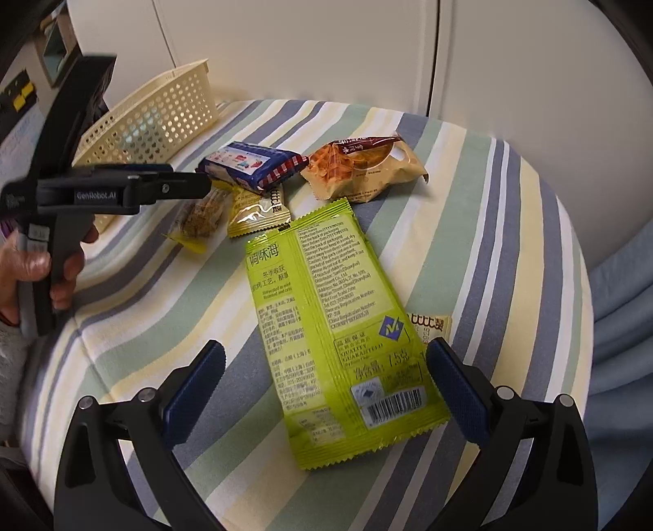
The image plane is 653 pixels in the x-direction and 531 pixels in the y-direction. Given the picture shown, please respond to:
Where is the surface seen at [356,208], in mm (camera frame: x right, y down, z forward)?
(25, -50, 201)

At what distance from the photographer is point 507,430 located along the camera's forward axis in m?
0.046

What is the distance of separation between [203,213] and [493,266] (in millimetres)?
239

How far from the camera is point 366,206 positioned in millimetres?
201

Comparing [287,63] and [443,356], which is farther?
[287,63]

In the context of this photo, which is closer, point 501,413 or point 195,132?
point 501,413

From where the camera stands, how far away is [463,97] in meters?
0.212

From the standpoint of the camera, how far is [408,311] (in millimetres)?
157

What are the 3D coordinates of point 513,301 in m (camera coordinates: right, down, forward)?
(0.141, 0.024, 0.150)

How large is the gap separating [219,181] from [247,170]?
52 mm

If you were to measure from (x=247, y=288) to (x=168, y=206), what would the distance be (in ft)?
0.504

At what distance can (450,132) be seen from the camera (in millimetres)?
238

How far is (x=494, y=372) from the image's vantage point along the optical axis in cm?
12.9

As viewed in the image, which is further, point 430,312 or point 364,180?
point 364,180

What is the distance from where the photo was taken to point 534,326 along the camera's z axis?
0.137 metres

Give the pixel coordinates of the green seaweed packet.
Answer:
(339,335)

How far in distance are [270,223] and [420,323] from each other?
0.443ft

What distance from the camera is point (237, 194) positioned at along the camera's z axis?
0.685 feet
